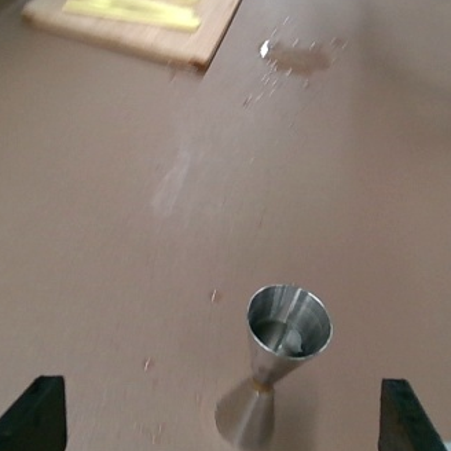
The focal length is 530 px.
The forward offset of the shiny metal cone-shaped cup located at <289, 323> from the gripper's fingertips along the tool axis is 14.9 centimeters.
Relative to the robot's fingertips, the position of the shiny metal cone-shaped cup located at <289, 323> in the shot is higher.
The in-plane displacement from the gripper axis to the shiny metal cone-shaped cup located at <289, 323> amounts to 2.8 centimeters right and 3.2 centimeters down.
